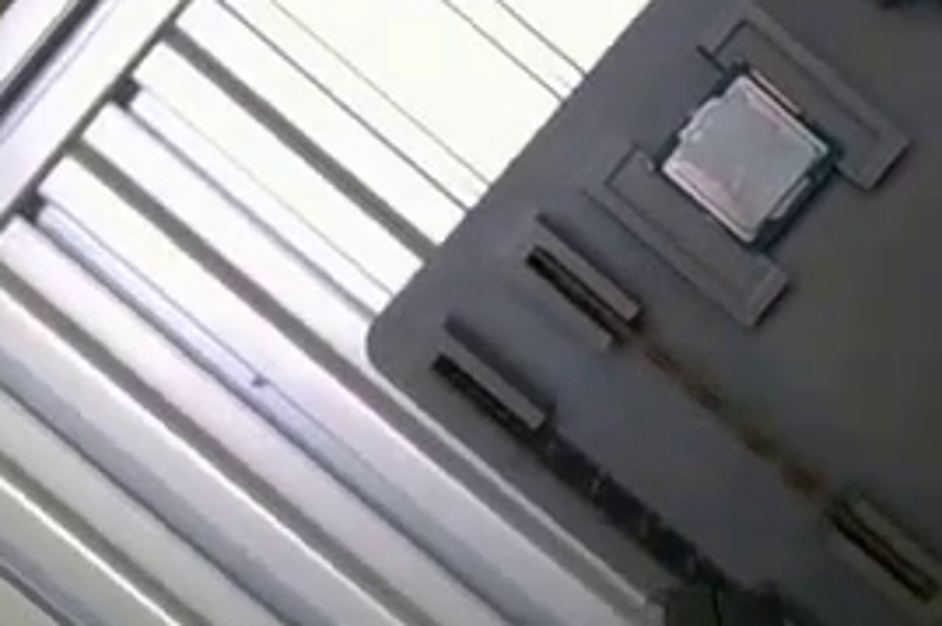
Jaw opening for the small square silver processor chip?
roughly 36 millimetres
